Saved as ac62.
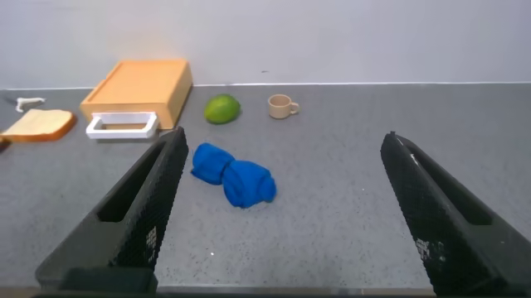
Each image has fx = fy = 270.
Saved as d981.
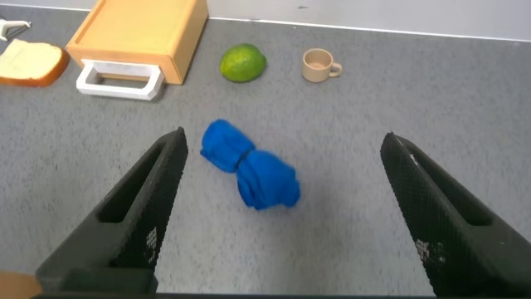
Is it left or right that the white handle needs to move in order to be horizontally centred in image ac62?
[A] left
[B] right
B

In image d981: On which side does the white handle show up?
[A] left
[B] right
A

